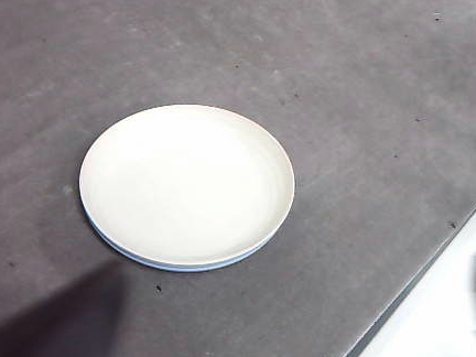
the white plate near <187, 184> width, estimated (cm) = 20.9
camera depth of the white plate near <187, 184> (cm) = 51.4
